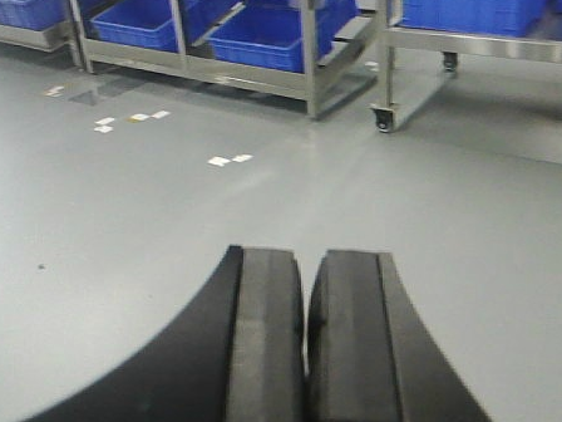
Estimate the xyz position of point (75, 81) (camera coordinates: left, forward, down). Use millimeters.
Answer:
(942, 2823, -598)

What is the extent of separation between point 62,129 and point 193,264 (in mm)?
1081

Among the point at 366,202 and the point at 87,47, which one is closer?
the point at 366,202

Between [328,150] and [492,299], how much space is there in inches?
33.00

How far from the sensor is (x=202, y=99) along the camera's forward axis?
254.0 centimetres

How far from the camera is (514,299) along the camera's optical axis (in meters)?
1.413

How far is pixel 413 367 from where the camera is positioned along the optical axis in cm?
9.0

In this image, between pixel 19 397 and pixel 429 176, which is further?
pixel 429 176

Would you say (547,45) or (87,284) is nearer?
(87,284)

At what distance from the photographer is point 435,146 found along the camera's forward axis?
2.053 m

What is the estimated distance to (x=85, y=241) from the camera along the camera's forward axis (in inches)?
68.01

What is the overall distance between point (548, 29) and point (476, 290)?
3.097ft

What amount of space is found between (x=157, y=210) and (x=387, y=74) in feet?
2.929

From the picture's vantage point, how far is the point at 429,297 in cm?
144.2

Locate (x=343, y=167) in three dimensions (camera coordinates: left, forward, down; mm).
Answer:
(-199, 1971, -139)

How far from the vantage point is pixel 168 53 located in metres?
2.532

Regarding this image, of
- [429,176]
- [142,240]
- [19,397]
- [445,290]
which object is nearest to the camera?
[19,397]

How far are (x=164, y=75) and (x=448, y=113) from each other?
1304 millimetres

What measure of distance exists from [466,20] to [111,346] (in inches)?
55.17

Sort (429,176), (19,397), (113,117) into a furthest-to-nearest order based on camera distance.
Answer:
(113,117)
(429,176)
(19,397)

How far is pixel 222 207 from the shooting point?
5.981ft

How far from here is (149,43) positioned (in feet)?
8.417

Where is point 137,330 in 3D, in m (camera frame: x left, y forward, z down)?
(0.320, 1.420, 0.265)
